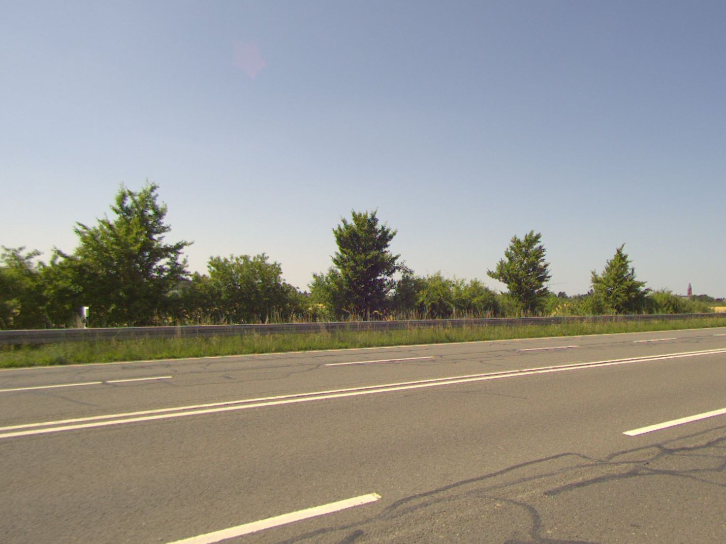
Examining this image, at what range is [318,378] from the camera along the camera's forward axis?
8402 mm

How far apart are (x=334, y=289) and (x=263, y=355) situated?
31.8ft

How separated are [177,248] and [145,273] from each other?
1.40 m

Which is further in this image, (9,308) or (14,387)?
(9,308)

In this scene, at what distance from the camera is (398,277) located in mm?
23766

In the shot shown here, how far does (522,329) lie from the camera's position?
19.9 metres

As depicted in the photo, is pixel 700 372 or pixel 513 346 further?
pixel 513 346

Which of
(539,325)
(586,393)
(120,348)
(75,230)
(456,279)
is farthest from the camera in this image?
(456,279)

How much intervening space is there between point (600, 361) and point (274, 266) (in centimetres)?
1366

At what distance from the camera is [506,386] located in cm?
748

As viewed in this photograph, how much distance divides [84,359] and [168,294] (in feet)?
22.4

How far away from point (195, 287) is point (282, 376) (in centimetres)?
1205

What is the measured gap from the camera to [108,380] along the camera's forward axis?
28.4 ft

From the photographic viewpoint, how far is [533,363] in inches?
386

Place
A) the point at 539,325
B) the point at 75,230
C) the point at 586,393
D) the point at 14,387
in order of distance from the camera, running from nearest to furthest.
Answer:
the point at 586,393
the point at 14,387
the point at 75,230
the point at 539,325

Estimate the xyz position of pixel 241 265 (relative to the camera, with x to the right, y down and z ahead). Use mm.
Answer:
(-5051, -242, 21448)

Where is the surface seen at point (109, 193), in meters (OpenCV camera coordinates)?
(-8.47, -2.53, 17.77)

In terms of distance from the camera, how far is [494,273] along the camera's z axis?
29.4 metres

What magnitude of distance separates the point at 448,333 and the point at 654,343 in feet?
21.8

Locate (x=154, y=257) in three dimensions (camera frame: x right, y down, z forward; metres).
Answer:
(-7.60, -0.49, 19.17)

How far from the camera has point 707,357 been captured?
10.6 metres

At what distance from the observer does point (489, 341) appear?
1575cm

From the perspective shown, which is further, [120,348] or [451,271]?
[451,271]
